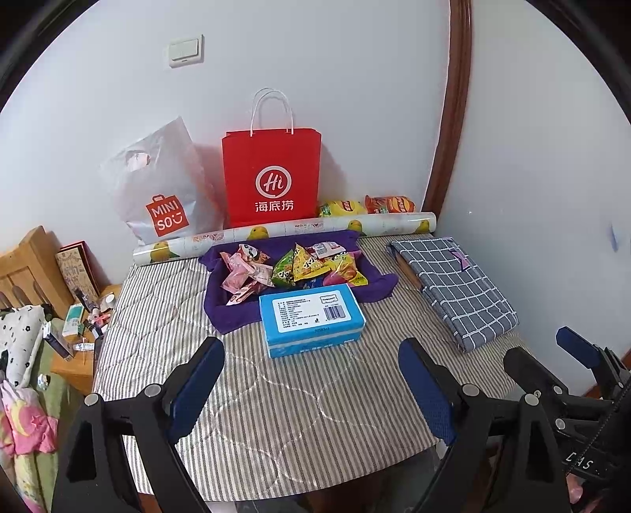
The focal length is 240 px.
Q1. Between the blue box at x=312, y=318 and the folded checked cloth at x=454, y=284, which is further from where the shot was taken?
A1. Comparing how far the folded checked cloth at x=454, y=284 and the blue box at x=312, y=318 are from the camera, the farther is the folded checked cloth.

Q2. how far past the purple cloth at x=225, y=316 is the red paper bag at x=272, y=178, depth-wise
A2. The front-to-back separation from the purple cloth at x=225, y=316 back to the red paper bag at x=272, y=178 is 0.139 m.

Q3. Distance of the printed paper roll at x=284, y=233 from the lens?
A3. Looking through the camera, the printed paper roll at x=284, y=233 is about 0.575 m away.

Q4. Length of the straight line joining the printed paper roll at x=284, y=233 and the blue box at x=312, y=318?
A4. The distance from the printed paper roll at x=284, y=233 to the blue box at x=312, y=318 is 0.275 m.

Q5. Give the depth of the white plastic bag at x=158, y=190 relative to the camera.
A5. From the viewpoint of this photo, the white plastic bag at x=158, y=190 is 0.434 m away.

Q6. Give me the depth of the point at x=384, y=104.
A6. In camera coordinates, the point at x=384, y=104 has a depth of 0.562 m.

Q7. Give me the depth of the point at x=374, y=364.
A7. The point at x=374, y=364 appears at a camera distance of 0.368 m.

